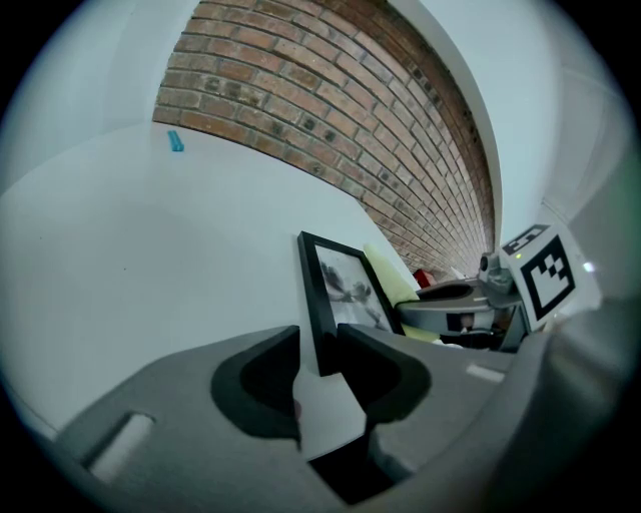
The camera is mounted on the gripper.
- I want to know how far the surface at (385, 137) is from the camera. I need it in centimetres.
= 45.9
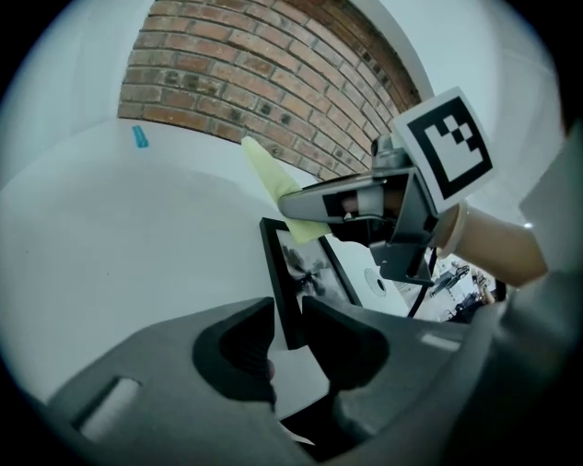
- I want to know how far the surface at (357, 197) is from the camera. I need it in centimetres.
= 9.9
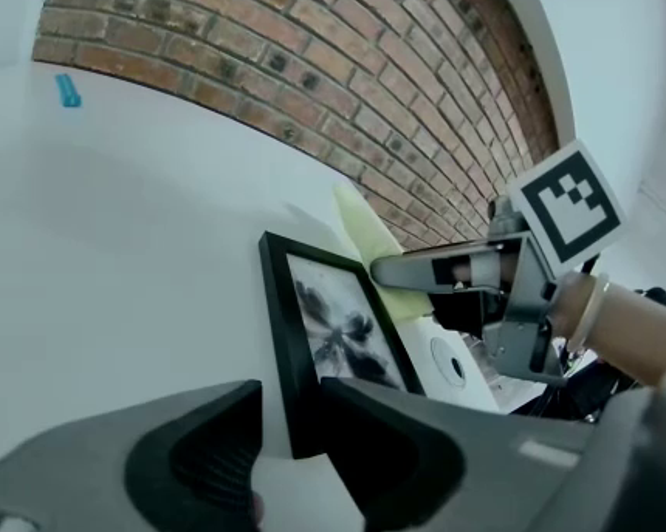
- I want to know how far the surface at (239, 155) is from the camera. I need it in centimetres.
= 28.9
